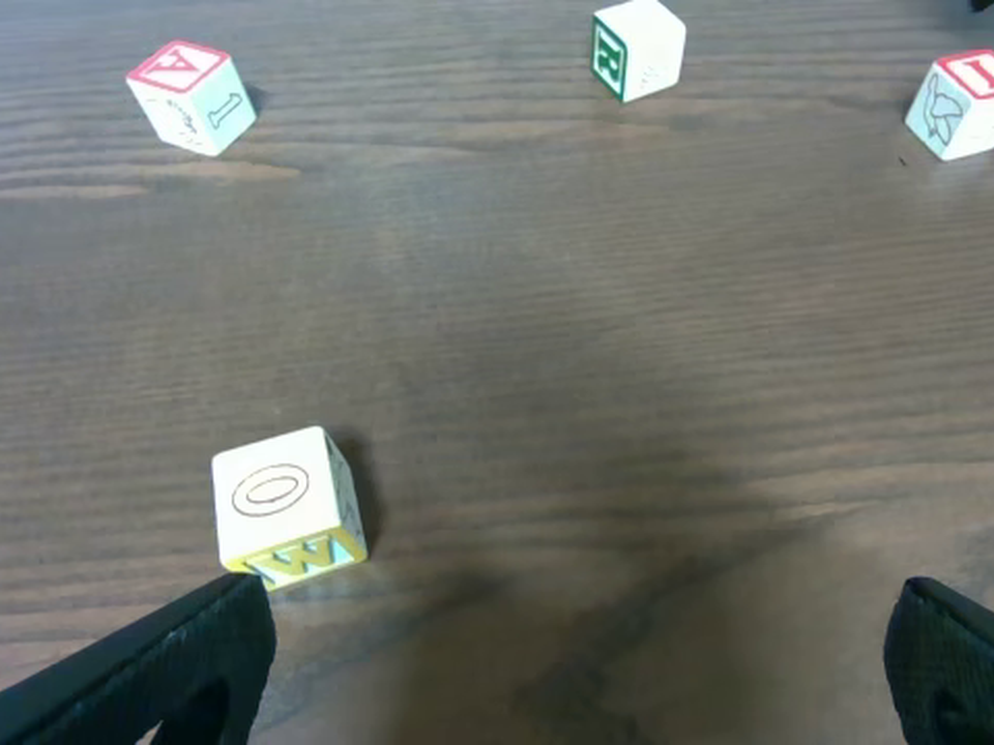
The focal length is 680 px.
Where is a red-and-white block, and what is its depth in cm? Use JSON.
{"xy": [185, 83], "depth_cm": 26.1}
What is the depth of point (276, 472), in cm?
17.3
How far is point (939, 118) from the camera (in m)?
0.286
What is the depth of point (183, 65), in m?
0.268
